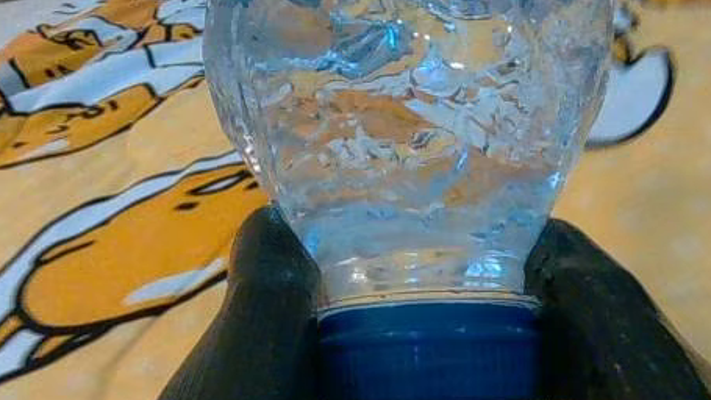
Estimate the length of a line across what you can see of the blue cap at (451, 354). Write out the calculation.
Physical size ≈ 2.6 cm
Edge pixels: (321, 362), (540, 349)
Size in the image = √((540 - 321)² + (362 - 349)²) = 219 px
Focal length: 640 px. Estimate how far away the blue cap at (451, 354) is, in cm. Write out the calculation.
Depth = focal length · physical size / size in the image = 640 · 2.6 / 219 = 7.6 cm
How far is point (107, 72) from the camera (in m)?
0.593
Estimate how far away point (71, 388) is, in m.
0.260
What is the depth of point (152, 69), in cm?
58.8
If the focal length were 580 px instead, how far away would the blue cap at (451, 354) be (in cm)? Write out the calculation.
Depth = focal length · physical size / size in the image = 580 · 2.6 / 219 = 6.9 cm
